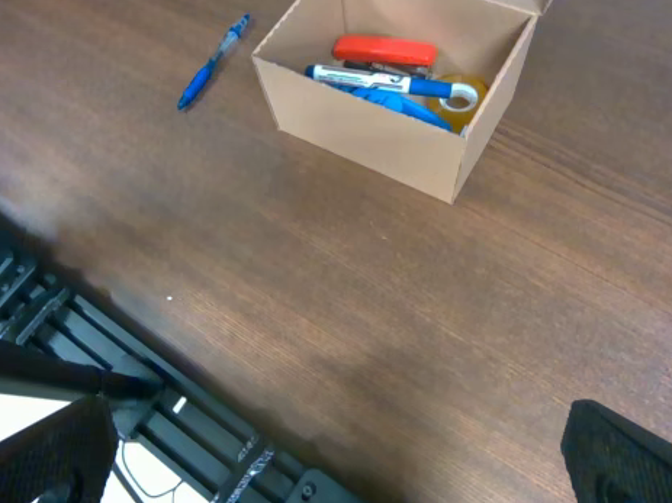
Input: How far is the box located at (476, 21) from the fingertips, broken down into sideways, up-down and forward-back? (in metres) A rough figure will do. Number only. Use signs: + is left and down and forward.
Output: [-0.11, -0.08, +0.38]
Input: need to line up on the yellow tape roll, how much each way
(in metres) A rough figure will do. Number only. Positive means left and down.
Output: [-0.09, -0.01]
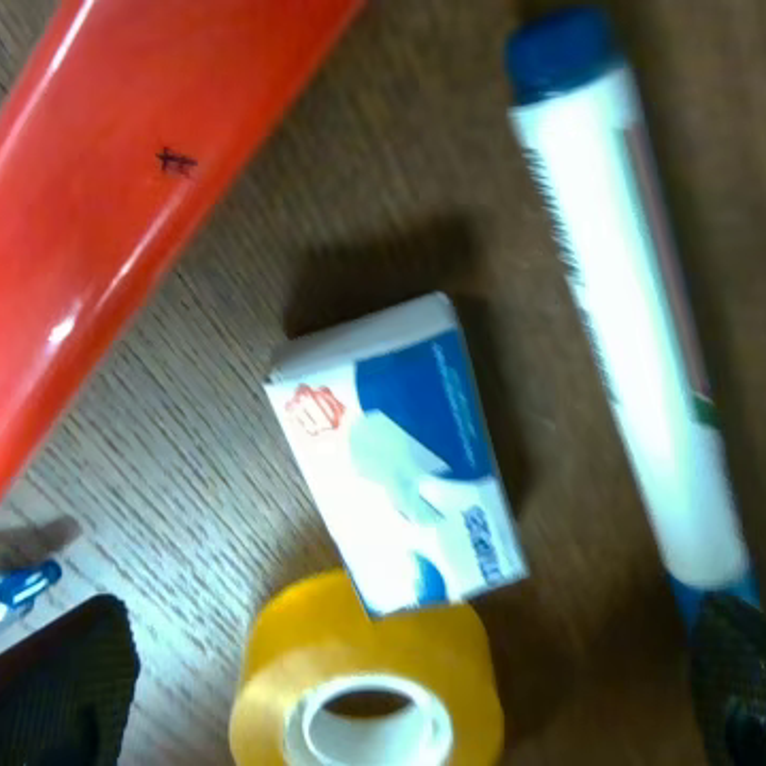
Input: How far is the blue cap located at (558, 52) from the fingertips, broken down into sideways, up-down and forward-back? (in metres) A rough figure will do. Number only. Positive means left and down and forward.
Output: [-0.02, -0.07, +0.03]
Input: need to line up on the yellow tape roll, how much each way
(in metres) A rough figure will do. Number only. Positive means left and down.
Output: [+0.02, +0.03]
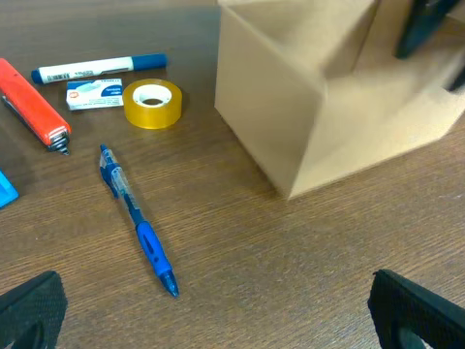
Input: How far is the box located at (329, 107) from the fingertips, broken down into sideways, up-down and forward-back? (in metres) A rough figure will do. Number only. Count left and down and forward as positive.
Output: [-0.07, -0.02, +0.12]
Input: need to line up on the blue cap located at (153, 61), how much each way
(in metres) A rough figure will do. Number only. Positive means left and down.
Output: [+0.08, -0.03]
